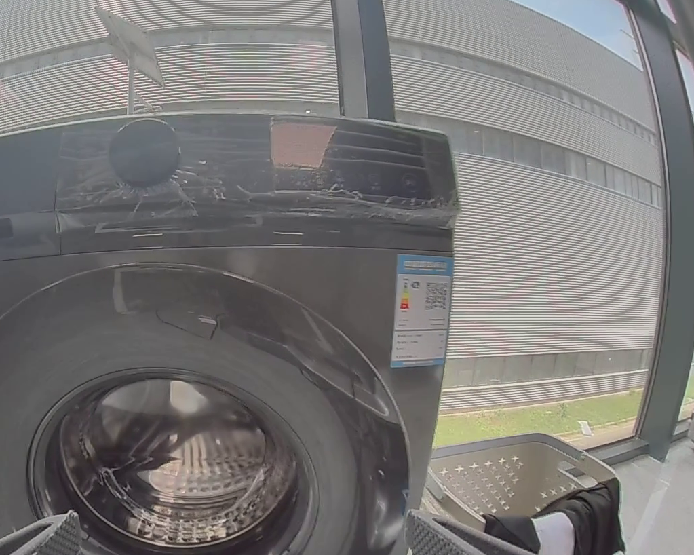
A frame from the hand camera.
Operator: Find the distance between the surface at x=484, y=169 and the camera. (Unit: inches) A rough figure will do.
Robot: Looks like 44 in.
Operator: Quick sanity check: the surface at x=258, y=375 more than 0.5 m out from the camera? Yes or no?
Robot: no
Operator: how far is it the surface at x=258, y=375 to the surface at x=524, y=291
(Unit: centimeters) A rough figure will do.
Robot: Around 111 cm.
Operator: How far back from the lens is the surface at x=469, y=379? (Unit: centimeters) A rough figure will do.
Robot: Looks like 110 cm.
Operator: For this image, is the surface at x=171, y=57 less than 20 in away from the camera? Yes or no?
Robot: no
